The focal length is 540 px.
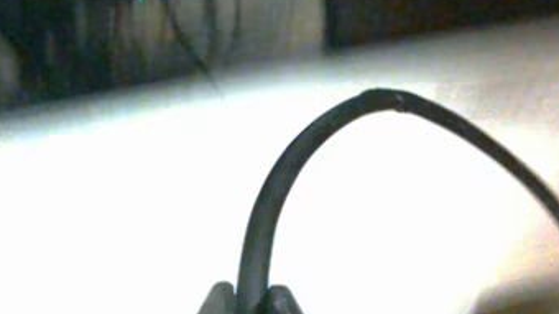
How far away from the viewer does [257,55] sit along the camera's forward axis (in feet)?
1.053

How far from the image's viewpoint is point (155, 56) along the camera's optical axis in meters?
0.307

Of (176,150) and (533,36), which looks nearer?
(176,150)

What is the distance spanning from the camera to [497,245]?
37.1cm

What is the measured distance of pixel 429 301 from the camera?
388 mm

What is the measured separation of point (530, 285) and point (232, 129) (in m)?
0.252

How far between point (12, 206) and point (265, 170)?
0.136 metres

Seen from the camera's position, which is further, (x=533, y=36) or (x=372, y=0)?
(x=533, y=36)

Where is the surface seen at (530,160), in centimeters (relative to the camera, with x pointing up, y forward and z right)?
(-0.1, 33.9, 15.6)

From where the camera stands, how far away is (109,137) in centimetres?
29.3

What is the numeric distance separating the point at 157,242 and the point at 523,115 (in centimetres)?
23.1

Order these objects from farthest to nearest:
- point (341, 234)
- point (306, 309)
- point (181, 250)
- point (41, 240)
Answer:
1. point (306, 309)
2. point (341, 234)
3. point (181, 250)
4. point (41, 240)

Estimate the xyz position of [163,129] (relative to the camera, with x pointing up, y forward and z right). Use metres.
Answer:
(0.016, 0.300, -0.066)

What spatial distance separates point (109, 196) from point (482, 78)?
22.7cm

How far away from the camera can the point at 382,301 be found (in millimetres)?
379

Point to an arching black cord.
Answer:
[301,157]

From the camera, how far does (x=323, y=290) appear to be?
35.9cm

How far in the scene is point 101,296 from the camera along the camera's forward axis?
319 mm
